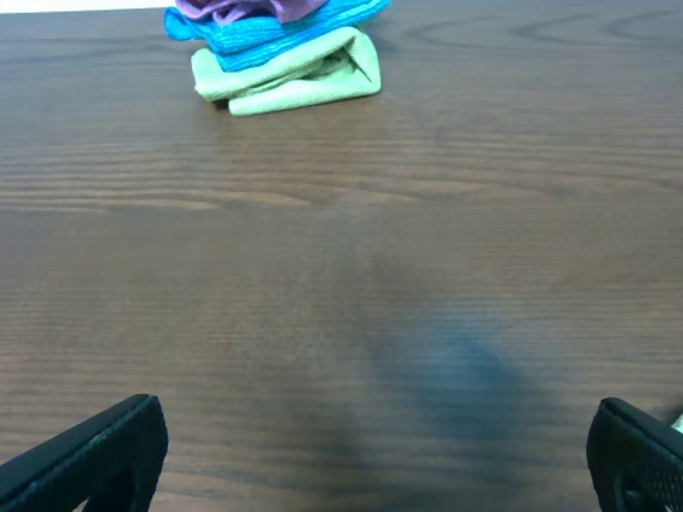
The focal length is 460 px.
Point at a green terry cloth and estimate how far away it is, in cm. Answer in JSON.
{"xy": [326, 71], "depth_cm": 39.0}
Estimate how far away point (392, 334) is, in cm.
24.8
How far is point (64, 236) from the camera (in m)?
0.304
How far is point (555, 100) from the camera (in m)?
0.390
